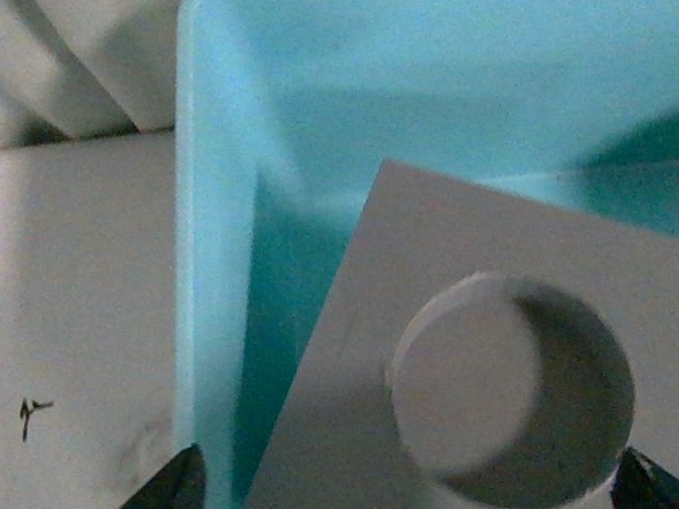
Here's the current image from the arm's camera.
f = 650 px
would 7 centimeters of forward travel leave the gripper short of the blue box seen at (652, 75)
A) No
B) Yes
B) Yes
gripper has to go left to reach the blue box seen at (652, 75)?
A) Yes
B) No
B) No
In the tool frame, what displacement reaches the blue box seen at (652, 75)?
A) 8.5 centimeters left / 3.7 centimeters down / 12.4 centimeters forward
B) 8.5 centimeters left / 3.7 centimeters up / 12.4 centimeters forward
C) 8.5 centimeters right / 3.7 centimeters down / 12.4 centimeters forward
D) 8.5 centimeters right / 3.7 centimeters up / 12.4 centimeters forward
D) 8.5 centimeters right / 3.7 centimeters up / 12.4 centimeters forward
